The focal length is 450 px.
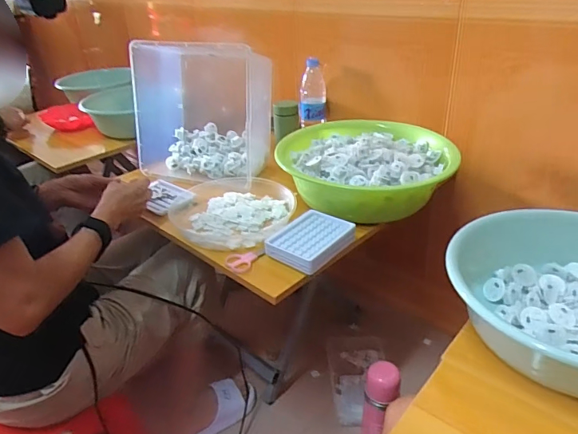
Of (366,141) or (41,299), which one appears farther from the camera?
(366,141)

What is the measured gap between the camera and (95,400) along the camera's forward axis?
2.341 feet

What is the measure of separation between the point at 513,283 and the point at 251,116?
52.7cm

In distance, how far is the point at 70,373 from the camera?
2.174ft

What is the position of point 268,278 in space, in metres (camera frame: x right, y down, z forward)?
(-0.031, 0.093, 0.687)

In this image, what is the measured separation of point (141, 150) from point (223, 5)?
0.491 metres

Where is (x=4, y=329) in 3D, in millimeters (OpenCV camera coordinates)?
(-345, 136, 544)

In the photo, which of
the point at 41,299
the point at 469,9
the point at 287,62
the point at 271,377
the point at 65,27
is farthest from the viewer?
the point at 65,27

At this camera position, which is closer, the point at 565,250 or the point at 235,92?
the point at 565,250

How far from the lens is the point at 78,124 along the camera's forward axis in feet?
3.985

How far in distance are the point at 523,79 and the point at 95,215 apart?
0.766 meters

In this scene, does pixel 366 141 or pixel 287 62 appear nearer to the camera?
pixel 366 141

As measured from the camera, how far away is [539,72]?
0.788 meters

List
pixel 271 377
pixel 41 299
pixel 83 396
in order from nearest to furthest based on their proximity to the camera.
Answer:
1. pixel 41 299
2. pixel 83 396
3. pixel 271 377

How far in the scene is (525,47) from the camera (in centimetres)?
78.2

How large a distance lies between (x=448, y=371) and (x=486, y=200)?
50.7 cm

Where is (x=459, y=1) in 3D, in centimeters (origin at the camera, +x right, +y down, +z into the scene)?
(30.3, -38.4, 79.9)

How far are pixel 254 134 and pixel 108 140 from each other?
42.9 cm

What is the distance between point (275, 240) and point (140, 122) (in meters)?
0.419

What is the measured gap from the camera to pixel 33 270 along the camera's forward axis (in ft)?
1.851

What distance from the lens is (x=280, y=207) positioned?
83.0 cm

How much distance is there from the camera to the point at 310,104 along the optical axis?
1066mm

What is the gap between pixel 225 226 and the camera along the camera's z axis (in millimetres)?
791
